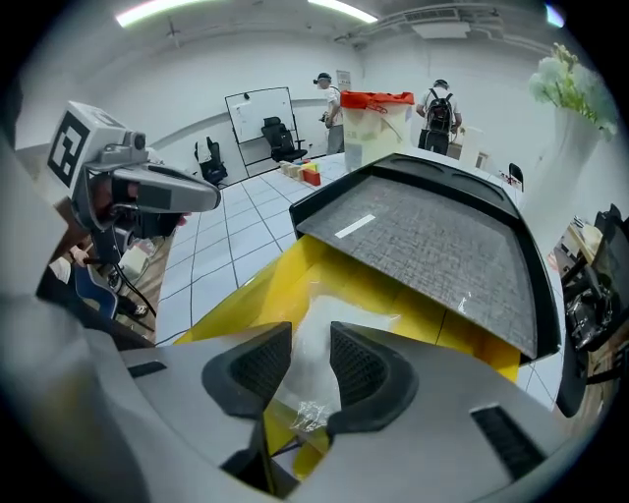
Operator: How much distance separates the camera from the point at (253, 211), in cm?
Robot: 28.7 centimeters
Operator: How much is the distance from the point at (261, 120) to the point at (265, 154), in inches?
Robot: 26.3 inches
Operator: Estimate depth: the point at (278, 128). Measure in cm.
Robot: 214.8 centimeters
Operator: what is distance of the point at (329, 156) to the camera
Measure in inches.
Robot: 21.8 inches
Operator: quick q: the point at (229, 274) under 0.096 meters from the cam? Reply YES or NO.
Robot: NO
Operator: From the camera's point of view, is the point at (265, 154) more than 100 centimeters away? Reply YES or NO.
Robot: YES
